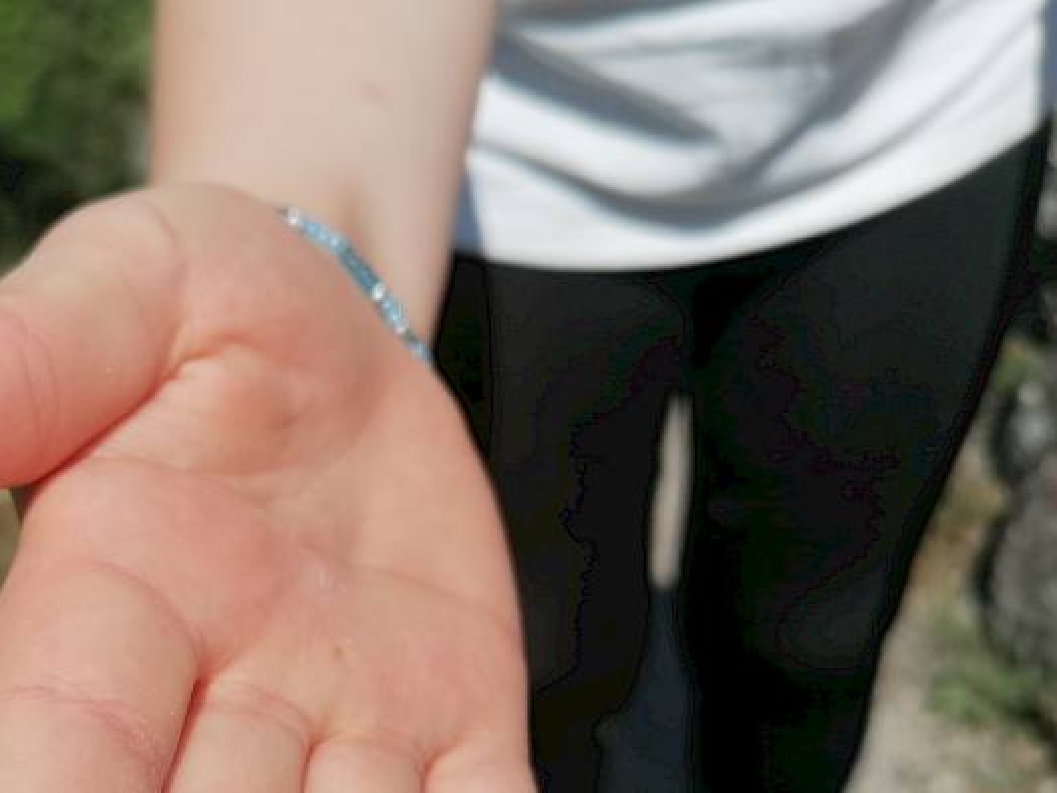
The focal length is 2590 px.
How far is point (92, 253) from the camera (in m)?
0.40
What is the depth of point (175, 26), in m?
0.46
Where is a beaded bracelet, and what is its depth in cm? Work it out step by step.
Position in the image: (360, 277)
Endpoints: (293, 207), (430, 360)
Size in the image = sqrt((430 - 293)^2 + (360 - 207)^2) = 205 px
Real size ≈ 3.6 cm
Depth = focal length * real size / size in the image = 2590 * 3.6 / 205 = 45.5 cm
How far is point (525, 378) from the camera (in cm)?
54.6
